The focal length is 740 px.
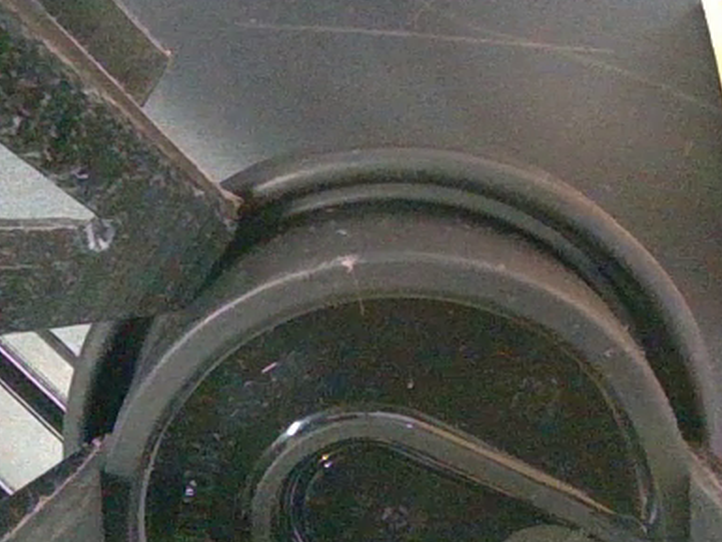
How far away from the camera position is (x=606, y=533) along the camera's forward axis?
0.09 meters

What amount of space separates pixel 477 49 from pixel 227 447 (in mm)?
177

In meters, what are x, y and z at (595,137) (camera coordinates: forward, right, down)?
(0.227, 0.073, -0.042)

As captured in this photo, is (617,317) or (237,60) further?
(237,60)

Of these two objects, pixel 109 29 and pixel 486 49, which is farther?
pixel 486 49

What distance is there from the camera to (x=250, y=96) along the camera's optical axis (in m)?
0.23

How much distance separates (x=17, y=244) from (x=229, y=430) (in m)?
0.03

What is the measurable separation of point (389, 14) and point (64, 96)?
179mm

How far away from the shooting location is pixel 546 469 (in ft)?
0.28

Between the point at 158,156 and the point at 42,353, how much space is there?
0.560ft

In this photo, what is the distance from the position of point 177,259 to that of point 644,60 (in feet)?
0.63

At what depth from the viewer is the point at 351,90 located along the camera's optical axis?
0.23m

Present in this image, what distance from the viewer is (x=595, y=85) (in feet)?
0.75

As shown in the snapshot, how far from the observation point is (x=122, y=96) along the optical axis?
7.4 centimetres

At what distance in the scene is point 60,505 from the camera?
0.08 metres

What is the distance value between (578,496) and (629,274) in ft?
0.09

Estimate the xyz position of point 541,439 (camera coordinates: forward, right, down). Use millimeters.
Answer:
(86, 21, 19)

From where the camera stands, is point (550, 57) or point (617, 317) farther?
point (550, 57)

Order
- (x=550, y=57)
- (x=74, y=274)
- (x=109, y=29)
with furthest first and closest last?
(x=550, y=57), (x=109, y=29), (x=74, y=274)

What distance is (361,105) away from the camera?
22.9 cm

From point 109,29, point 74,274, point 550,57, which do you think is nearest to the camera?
point 74,274

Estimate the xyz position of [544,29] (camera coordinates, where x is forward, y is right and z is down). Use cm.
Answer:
(22.9, 5.9, -7.7)

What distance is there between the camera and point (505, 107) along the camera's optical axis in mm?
228
